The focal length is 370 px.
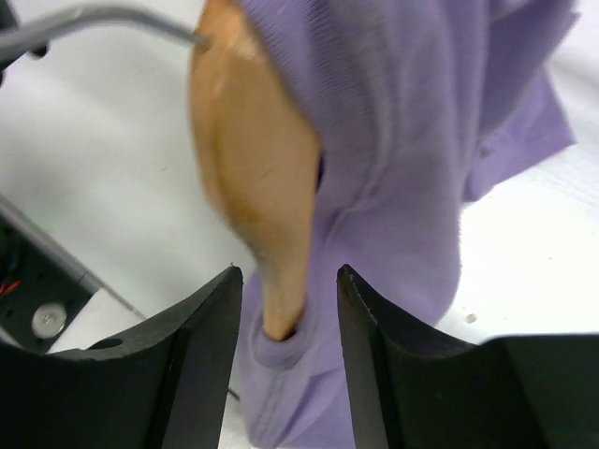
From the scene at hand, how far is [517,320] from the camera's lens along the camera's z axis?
297 millimetres

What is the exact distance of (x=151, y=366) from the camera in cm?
6.4

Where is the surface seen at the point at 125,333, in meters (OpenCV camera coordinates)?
(-0.041, 0.025, 0.085)

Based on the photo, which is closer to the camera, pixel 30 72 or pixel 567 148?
pixel 567 148

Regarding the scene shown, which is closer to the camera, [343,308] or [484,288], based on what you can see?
[343,308]

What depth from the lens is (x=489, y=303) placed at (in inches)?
11.90

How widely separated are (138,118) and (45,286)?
18.3 cm

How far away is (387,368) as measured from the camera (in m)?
0.066

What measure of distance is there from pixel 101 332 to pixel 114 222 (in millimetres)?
101

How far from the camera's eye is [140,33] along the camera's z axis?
0.400 m

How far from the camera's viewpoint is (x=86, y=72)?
1.295 ft

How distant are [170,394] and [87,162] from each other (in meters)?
0.364

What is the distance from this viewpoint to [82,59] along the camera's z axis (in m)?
0.399

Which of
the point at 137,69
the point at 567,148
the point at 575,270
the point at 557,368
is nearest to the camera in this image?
the point at 557,368

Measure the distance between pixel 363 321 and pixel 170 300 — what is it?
273 mm

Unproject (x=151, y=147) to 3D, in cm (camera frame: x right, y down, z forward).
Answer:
(-14.9, -7.9, 36.5)

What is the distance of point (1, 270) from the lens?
326mm
